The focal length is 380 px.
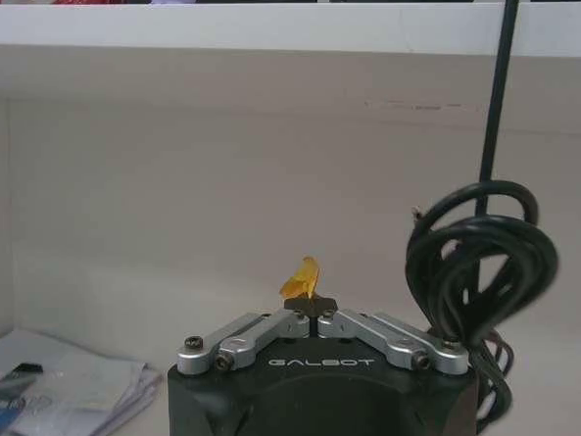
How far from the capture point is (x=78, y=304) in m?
0.547

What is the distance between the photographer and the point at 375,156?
42.3cm

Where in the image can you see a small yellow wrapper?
[302, 274]

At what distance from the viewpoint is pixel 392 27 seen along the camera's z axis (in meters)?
0.163

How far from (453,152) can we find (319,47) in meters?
0.265

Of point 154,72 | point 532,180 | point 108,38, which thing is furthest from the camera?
point 532,180

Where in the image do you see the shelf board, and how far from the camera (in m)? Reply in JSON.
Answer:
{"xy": [275, 23], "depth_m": 0.177}

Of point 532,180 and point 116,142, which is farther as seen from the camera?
point 116,142

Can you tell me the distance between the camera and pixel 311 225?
450mm

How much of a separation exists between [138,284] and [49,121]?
253 mm

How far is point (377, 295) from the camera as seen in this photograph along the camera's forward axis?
429 millimetres

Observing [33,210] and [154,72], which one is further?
[33,210]

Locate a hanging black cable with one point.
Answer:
(474, 252)

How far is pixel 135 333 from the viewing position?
1.734 ft

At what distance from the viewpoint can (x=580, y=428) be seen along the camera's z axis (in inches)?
16.26

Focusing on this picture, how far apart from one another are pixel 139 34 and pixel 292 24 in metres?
0.083

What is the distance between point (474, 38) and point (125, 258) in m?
0.487

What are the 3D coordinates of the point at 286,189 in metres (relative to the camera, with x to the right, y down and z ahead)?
(-0.005, -0.034, 0.453)

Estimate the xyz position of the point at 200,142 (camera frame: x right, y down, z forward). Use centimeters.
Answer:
(-11.1, -9.3, 47.0)

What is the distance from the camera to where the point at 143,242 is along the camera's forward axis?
1.664 feet
